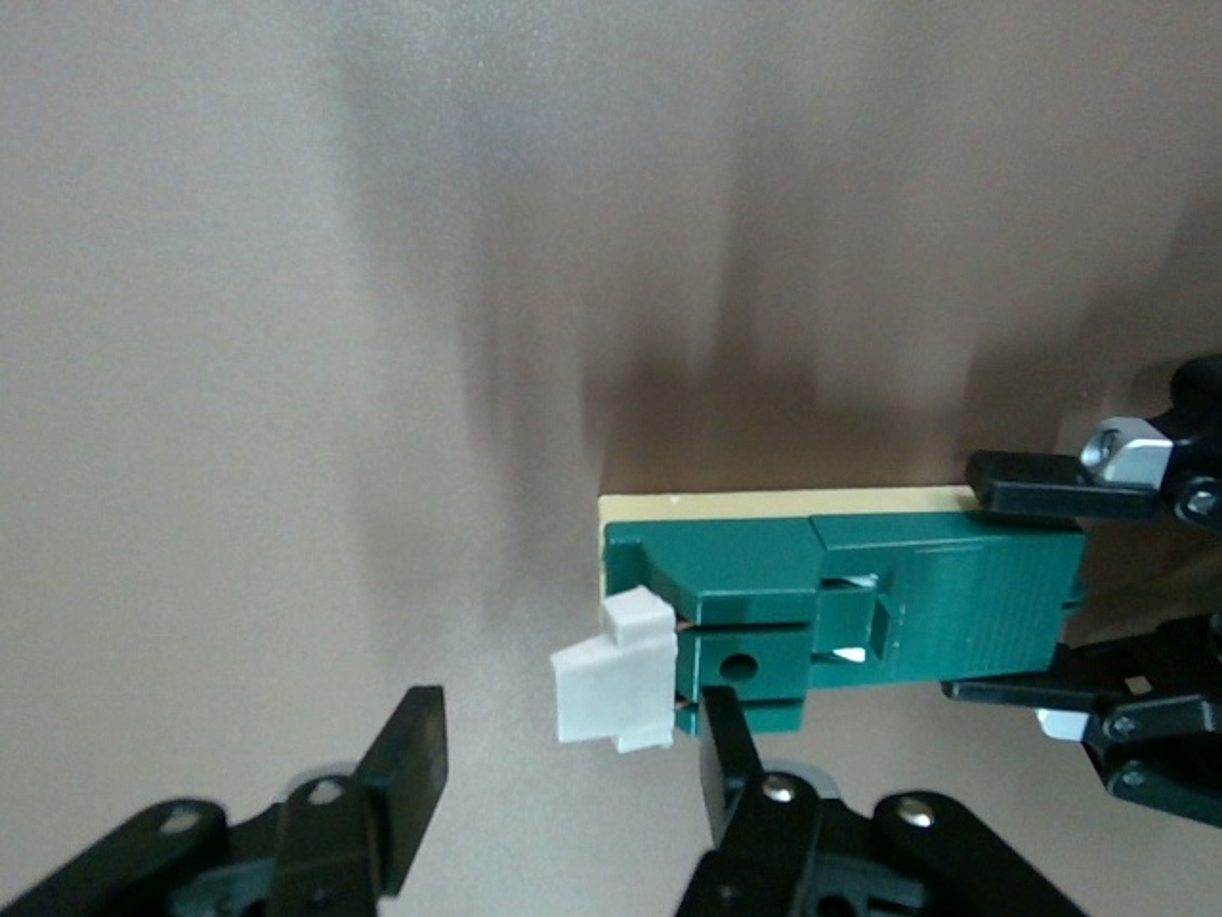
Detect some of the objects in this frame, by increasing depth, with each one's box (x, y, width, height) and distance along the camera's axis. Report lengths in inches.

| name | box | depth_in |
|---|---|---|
| white plastic part | [552, 586, 126, 167] | 6.2 |
| white plastic part | [1035, 709, 53, 32] | 8.1 |

